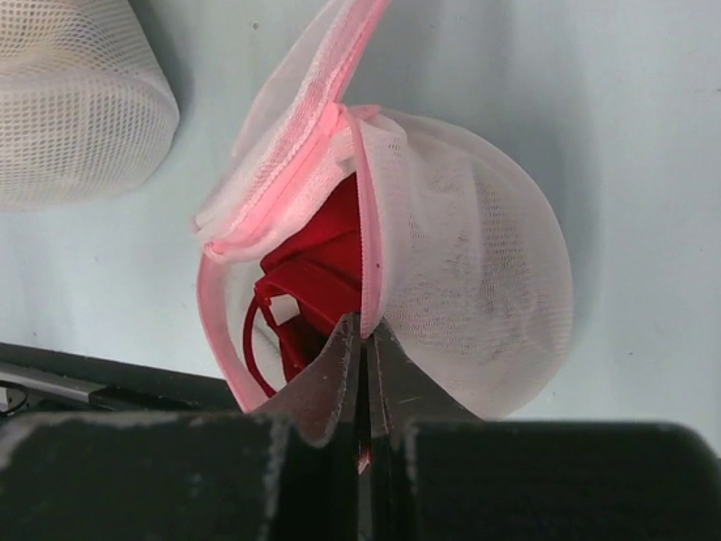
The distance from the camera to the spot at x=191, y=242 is 39.5 centimeters.
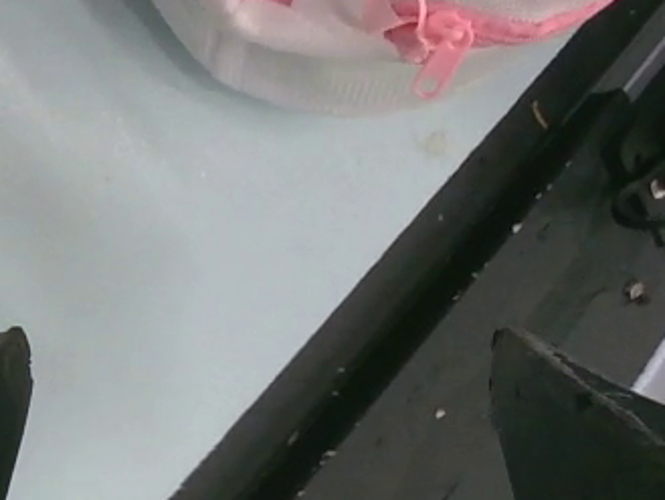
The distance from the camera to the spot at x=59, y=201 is 24.8 centimeters.
